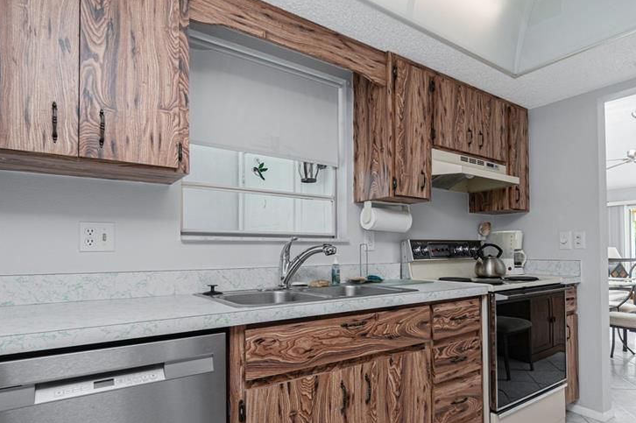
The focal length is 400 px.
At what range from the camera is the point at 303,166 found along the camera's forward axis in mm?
2492

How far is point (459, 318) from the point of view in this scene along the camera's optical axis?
6.41 ft

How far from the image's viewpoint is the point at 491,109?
2825 mm

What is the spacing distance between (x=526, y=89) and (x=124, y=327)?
111 inches

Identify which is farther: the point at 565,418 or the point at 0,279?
the point at 565,418

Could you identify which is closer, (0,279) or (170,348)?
(170,348)

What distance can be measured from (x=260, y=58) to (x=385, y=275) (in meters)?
1.47

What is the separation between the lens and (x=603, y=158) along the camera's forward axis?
2.64 m

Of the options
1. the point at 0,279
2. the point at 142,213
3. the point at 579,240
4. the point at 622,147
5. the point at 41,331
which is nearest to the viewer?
the point at 41,331

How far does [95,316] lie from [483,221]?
2.87 meters

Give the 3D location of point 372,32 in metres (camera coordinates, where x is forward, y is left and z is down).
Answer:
(2.11, -0.30, -0.93)

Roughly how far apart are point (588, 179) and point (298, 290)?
7.27 feet

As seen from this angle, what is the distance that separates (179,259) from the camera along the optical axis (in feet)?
6.15

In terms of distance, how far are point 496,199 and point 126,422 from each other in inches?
109

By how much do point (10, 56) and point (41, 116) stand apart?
0.19 m

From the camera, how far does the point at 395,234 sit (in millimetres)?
2627

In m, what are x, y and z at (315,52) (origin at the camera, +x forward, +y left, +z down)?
(2.08, 0.00, -0.80)

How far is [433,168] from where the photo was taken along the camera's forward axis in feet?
7.88

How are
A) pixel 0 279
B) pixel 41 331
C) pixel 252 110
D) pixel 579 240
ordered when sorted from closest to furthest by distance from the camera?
pixel 41 331 < pixel 0 279 < pixel 252 110 < pixel 579 240

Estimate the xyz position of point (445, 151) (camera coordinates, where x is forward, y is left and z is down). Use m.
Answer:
(2.50, -0.83, -0.38)

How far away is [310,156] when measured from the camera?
95.4 inches

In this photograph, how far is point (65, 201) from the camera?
168 cm
